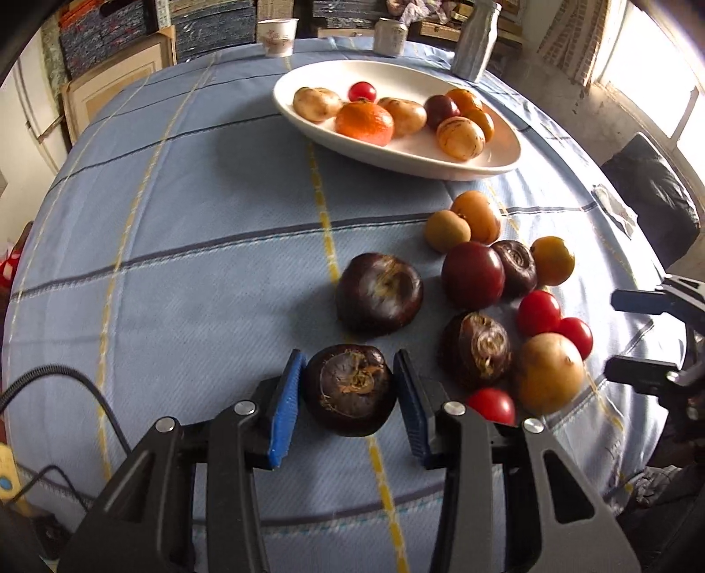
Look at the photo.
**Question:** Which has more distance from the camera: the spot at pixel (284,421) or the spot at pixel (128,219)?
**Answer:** The spot at pixel (128,219)

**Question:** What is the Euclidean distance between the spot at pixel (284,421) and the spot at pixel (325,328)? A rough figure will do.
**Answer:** 7 centimetres

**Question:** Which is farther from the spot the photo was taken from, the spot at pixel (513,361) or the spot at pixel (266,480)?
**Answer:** The spot at pixel (513,361)

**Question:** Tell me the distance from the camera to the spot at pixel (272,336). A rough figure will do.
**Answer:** 14 centimetres

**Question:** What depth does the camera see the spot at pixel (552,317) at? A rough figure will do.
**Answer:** 13 centimetres

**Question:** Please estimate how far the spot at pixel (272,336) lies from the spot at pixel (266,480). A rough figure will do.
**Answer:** 7 centimetres

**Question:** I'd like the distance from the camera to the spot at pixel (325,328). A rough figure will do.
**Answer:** 14 centimetres

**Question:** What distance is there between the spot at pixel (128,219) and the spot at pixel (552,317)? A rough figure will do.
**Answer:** 31 centimetres

